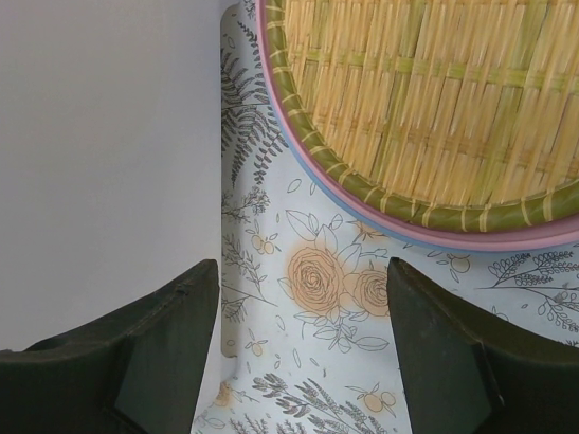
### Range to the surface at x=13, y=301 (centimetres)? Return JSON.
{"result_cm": 15}

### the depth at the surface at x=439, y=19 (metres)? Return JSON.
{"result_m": 0.16}

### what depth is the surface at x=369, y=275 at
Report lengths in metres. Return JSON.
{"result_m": 0.22}

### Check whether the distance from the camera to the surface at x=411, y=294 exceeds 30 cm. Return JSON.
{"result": false}

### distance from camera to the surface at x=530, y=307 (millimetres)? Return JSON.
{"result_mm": 177}

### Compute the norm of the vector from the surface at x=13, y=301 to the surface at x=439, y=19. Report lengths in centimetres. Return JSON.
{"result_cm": 19}

